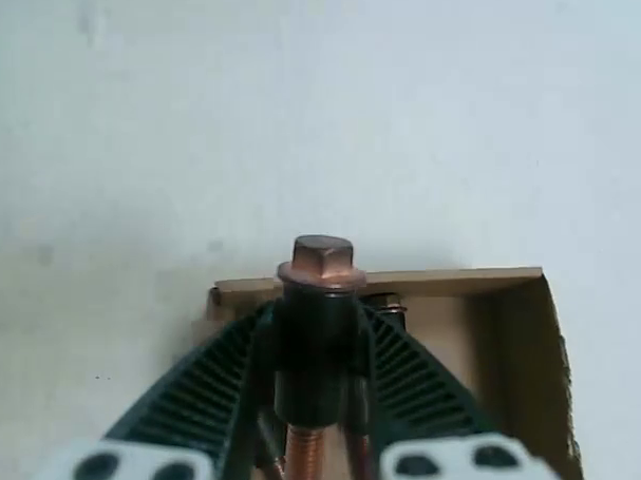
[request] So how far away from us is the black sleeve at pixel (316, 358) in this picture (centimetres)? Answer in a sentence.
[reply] Measured from the camera, the black sleeve at pixel (316, 358) is 12.3 centimeters away.
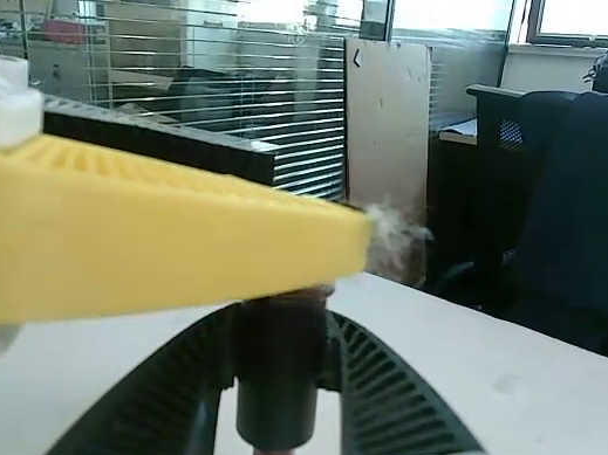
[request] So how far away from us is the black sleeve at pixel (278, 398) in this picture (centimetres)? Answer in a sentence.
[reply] Measured from the camera, the black sleeve at pixel (278, 398) is 12.4 centimeters away.
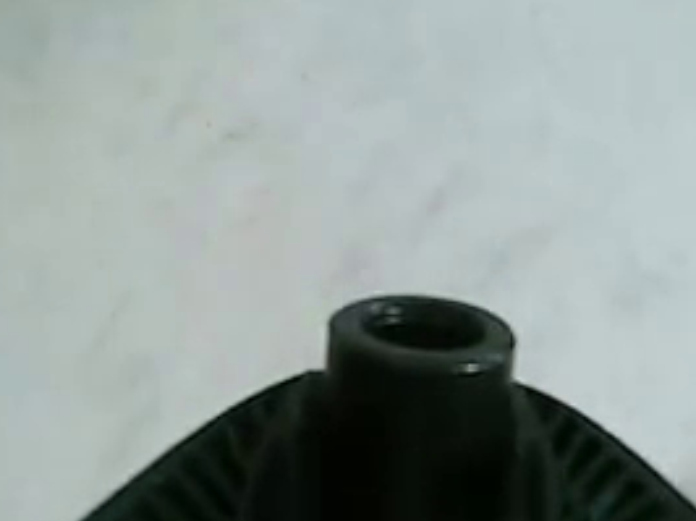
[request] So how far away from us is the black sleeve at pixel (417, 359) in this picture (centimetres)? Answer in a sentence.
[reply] Measured from the camera, the black sleeve at pixel (417, 359) is 12.4 centimeters away.
